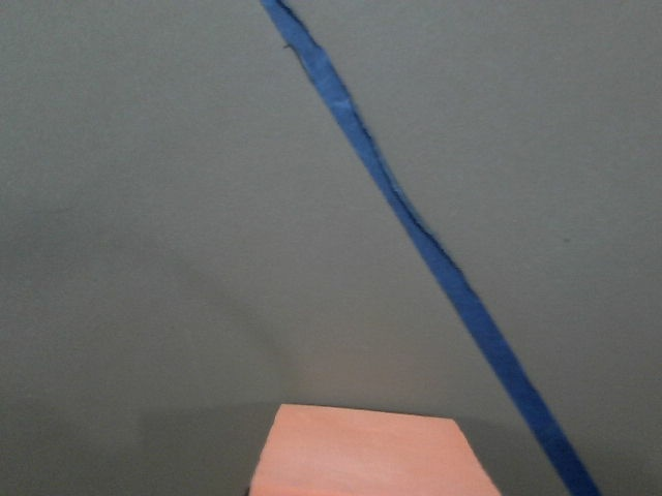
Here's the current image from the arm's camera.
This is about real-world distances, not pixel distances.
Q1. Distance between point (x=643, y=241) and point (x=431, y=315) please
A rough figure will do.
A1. The Euclidean distance from point (x=643, y=241) to point (x=431, y=315) measures 8 cm.

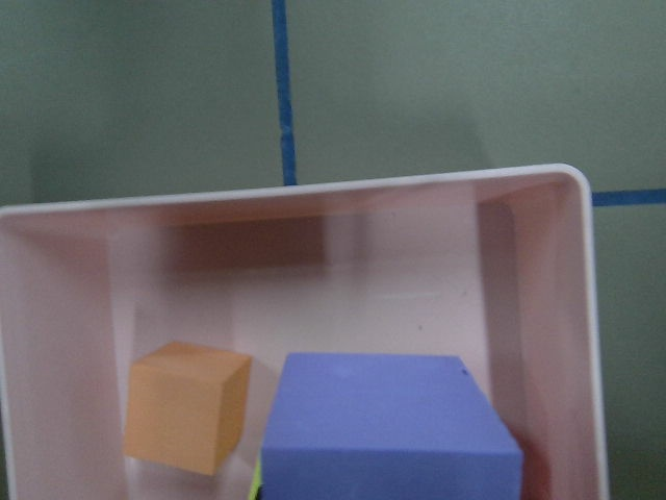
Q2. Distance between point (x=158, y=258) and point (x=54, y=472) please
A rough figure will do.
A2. The Euclidean distance from point (x=158, y=258) to point (x=54, y=472) measures 16 cm.

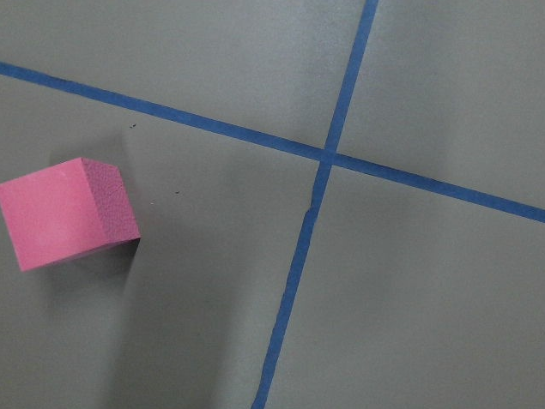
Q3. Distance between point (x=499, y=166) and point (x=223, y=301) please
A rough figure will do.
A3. The Euclidean distance from point (x=499, y=166) to point (x=223, y=301) measures 24 cm.

